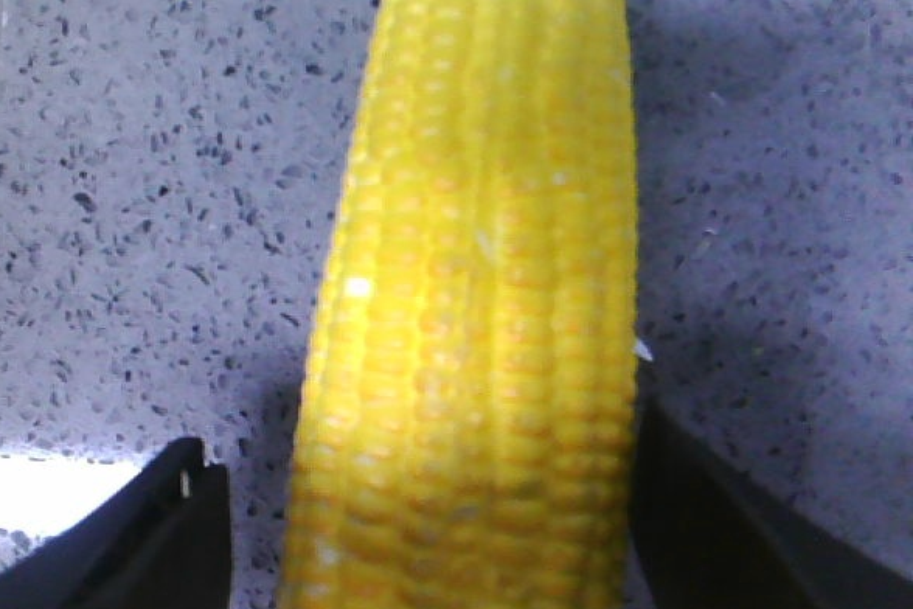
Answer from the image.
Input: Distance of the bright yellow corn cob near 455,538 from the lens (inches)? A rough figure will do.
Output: approx. 4 inches
